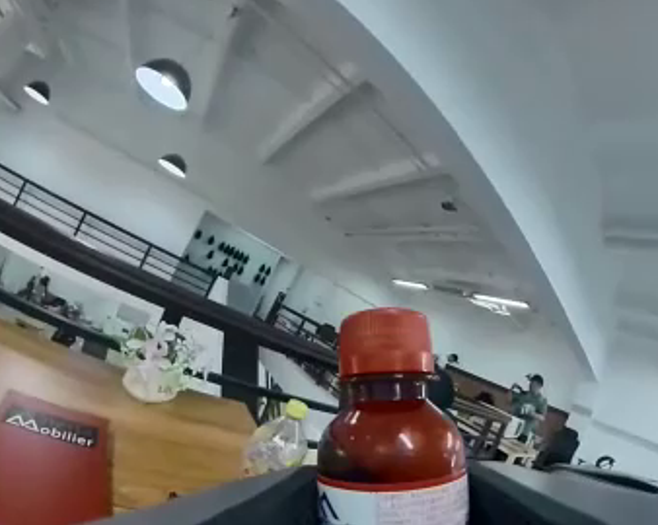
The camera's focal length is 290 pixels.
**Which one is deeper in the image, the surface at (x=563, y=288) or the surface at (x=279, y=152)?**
the surface at (x=279, y=152)

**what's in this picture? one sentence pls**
a tilted view of a big white room with hanging lamps and a railing, with a brown red-capped bottle up close and a wooden table holding a vase of flowers and a red folder.

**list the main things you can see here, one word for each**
bottles, flowers, vase, table, folder, lamps, railing, person

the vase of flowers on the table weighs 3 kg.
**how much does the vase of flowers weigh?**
the vase of flowers weighs 3 kg.

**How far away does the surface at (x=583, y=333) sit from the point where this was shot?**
roughly 2.40 metres

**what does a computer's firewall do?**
blocks unwanted network traffic

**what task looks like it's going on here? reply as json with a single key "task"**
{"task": "holding or grasping a brown bottle with a red cap"}

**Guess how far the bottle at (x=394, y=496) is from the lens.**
roughly 0.06 metres

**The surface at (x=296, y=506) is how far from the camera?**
roughly 0.06 metres

